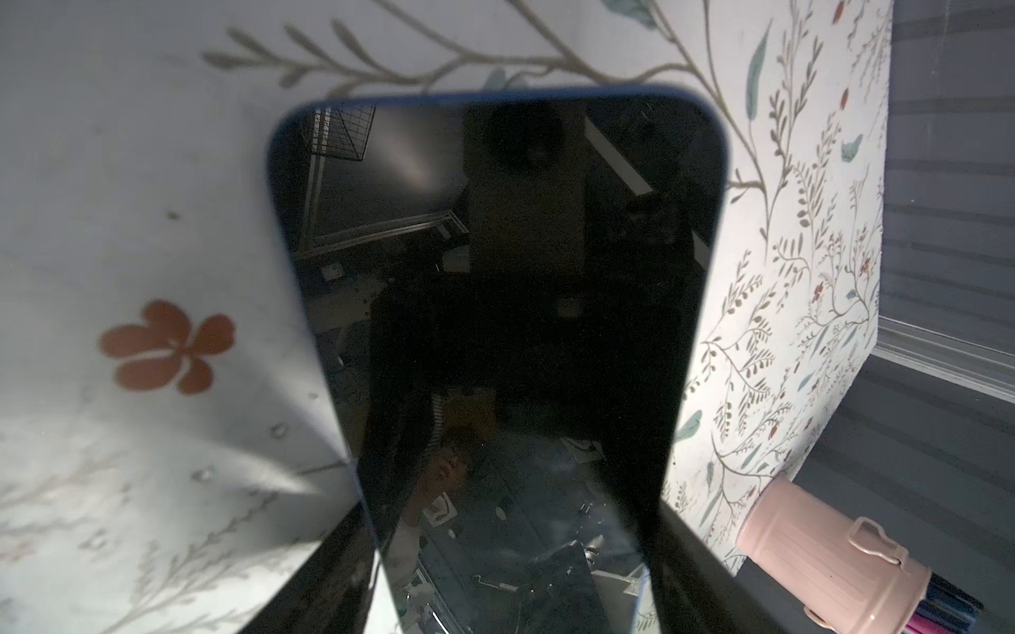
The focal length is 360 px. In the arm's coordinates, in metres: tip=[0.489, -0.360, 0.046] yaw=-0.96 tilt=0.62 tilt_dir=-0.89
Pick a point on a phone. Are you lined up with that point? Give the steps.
Phone: at (470, 419)
Spot straight below the gripper: (467, 465)
Gap right in the picture ≈ -0.003 m
Gap up in the picture ≈ 0.024 m
Picture right, in the arm's axes = (cos(yaw), sin(yaw)) = (cos(-0.96), sin(-0.96)) = (0.574, -0.819)
Picture up, in the arm's axes = (-sin(yaw), cos(yaw)) = (0.819, 0.574)
Move = gap right · picture right + gap up · picture up = -0.003 · (0.574, -0.819) + 0.024 · (0.819, 0.574) = (0.018, 0.016) m
Target = tip + move = (0.489, -0.360) + (0.018, 0.016) = (0.507, -0.344) m
Distance to move = √(0.018² + 0.016²) = 0.024 m
Lined up (within 0.02 m)? 0.024 ≥ 0.02, so no
